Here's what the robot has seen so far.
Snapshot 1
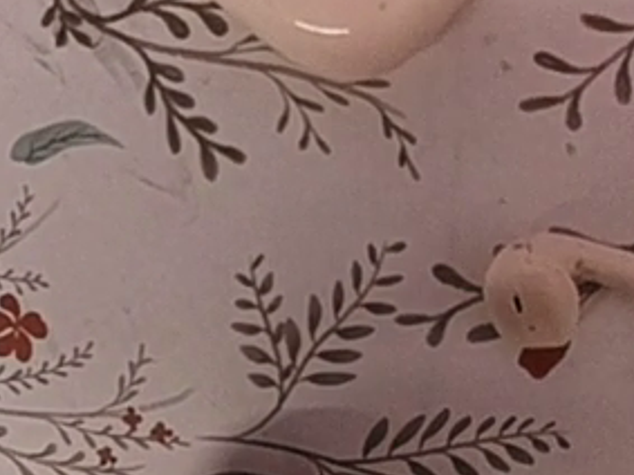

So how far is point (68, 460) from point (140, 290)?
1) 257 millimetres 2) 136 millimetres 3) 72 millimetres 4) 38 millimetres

4)

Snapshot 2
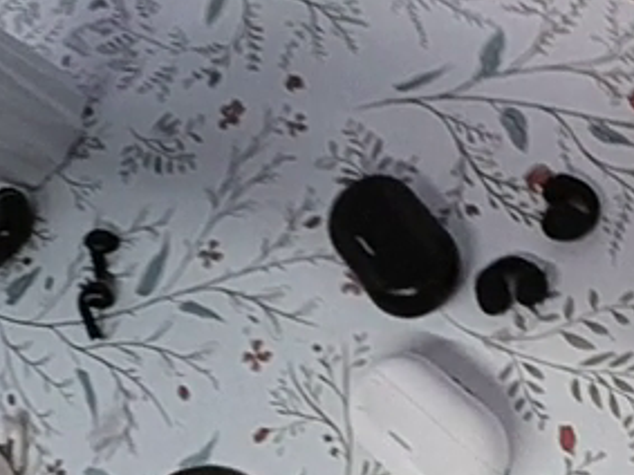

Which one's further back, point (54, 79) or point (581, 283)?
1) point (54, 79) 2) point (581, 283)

1)

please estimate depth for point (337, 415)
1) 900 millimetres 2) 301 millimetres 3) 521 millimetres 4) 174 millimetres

2)

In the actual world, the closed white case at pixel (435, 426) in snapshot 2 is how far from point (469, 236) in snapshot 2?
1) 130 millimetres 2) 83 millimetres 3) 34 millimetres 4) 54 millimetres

2)

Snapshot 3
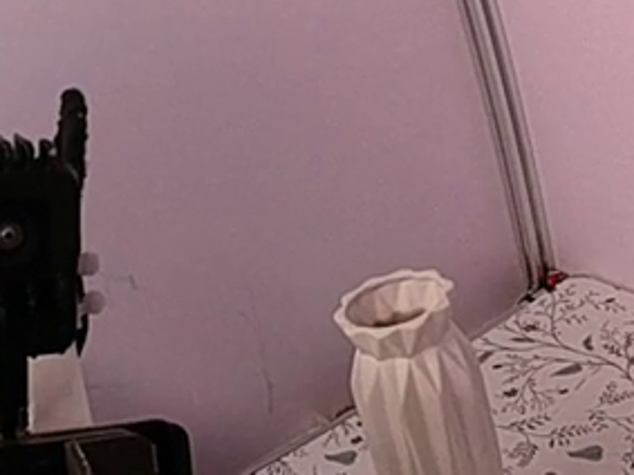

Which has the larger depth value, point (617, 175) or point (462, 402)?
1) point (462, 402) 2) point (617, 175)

2)

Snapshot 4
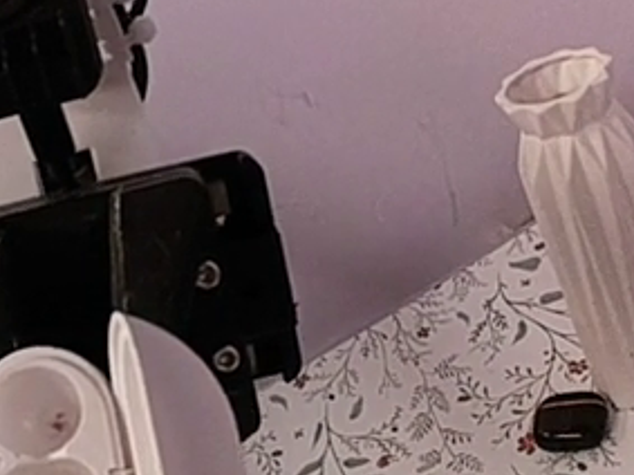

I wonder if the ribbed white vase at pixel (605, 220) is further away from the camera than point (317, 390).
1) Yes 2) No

2)

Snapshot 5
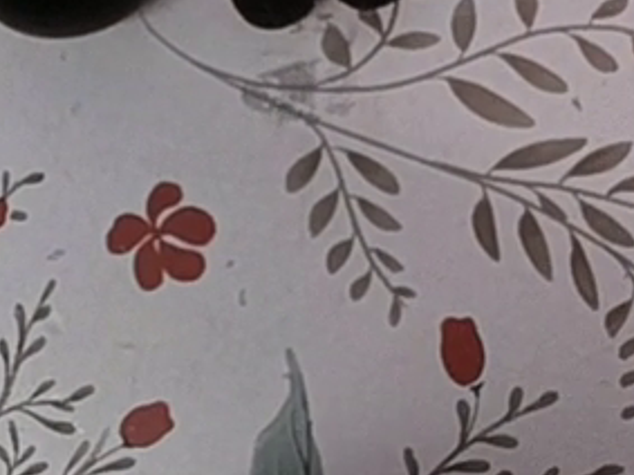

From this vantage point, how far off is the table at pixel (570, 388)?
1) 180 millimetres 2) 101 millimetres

2)

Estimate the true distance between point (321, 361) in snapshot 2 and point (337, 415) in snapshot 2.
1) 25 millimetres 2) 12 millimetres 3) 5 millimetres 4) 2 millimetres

1)

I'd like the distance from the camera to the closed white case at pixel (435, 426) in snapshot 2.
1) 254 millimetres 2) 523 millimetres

1)

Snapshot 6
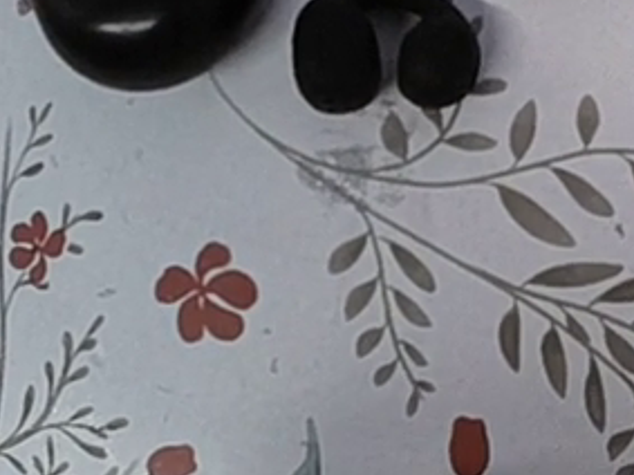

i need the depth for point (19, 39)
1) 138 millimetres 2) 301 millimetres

1)

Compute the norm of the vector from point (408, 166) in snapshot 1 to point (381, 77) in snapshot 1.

16 millimetres

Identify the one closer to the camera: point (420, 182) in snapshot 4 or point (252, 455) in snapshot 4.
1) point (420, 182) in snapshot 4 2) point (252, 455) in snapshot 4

2)

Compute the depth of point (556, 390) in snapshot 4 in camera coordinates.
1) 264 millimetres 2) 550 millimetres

2)

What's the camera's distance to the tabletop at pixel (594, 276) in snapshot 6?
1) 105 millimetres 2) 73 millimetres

1)

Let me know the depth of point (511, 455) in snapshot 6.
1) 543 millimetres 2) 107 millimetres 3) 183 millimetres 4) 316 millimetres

2)

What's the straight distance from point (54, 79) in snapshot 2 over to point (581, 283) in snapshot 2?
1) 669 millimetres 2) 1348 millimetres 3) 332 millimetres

3)

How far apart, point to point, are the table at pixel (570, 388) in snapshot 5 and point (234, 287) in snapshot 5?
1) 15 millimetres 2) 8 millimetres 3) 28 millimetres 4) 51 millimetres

4)

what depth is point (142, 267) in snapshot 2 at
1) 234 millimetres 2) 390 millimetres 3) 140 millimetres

2)

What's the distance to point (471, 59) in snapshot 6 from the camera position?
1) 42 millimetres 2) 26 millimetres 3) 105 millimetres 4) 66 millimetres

3)

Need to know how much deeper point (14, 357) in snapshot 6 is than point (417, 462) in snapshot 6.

23 millimetres

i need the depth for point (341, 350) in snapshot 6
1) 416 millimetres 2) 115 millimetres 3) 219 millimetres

2)

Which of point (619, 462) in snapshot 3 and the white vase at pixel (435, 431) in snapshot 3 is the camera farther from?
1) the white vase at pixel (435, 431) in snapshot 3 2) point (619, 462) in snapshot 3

2)

